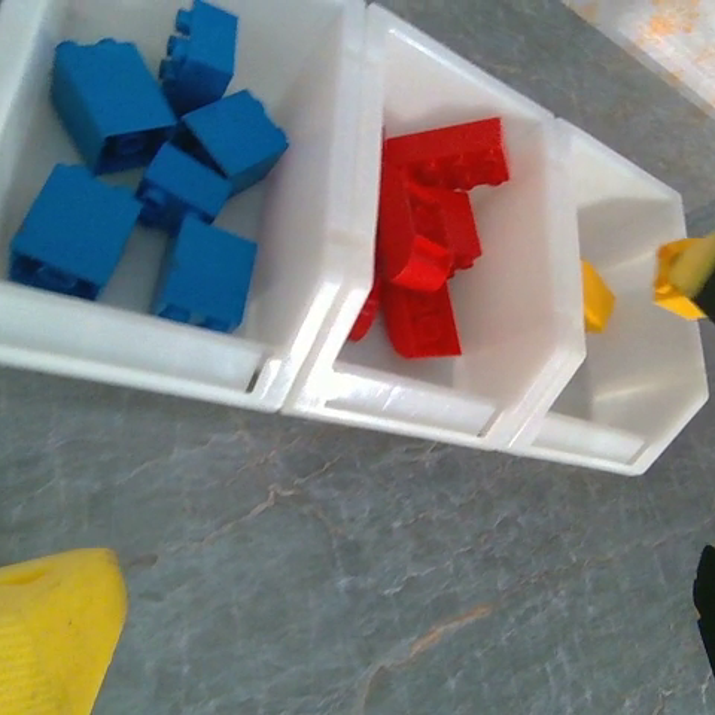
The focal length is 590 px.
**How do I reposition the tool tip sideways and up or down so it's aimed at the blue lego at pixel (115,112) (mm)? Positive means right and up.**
[-115, +60]

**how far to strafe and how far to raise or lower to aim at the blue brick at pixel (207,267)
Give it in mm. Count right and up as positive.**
[-80, +3]

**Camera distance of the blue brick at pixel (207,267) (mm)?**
234

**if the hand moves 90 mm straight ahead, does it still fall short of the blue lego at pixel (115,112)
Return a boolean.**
True

